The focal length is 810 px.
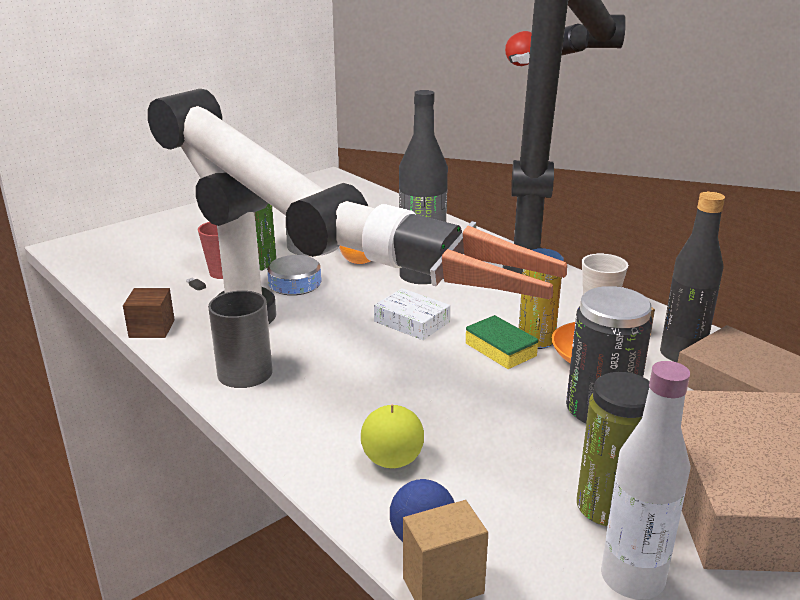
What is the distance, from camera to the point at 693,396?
2.983ft

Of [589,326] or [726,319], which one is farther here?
[726,319]

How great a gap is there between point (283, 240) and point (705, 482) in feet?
2.943

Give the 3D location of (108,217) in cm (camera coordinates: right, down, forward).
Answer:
(-55.0, -15.6, 152.4)

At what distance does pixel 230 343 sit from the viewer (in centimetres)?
101.6

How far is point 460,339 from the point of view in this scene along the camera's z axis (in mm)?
1155

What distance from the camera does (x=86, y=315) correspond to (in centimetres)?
126.3

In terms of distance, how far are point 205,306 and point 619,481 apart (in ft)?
2.435

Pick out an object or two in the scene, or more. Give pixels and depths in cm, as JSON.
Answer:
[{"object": "sponge", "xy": [501, 341], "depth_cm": 109.5}, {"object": "block", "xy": [148, 313], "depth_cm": 114.1}]

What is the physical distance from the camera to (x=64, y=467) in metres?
2.323

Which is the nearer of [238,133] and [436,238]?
[436,238]

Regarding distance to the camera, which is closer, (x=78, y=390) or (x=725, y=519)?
(x=725, y=519)

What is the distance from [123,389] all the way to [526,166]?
0.971 metres

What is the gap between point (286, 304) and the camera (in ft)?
4.099

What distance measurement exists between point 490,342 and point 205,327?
419mm

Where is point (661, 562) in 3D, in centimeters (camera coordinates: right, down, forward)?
(23.5, 23.6, 72.5)

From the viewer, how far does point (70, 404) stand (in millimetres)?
1614

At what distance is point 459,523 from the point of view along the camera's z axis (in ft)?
2.367
